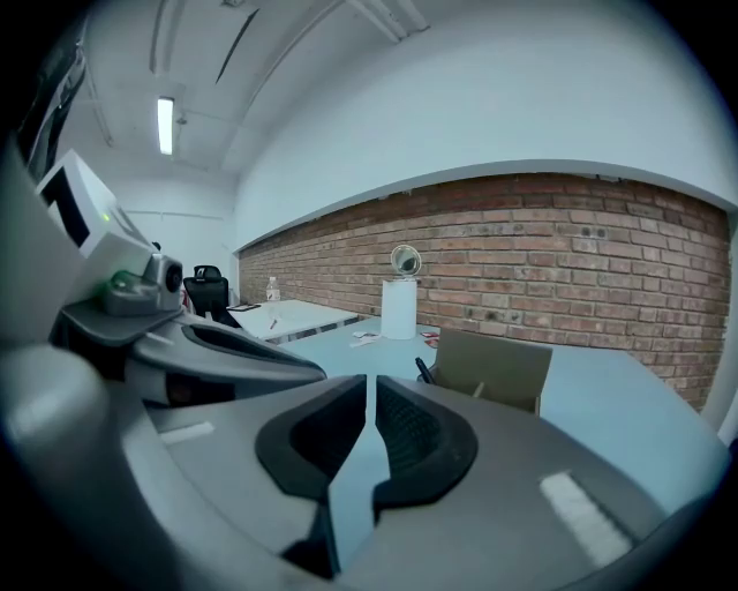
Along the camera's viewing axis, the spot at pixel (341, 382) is 10 cm out.
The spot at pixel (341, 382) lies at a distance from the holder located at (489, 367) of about 20 cm.
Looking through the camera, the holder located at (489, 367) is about 19 cm away.
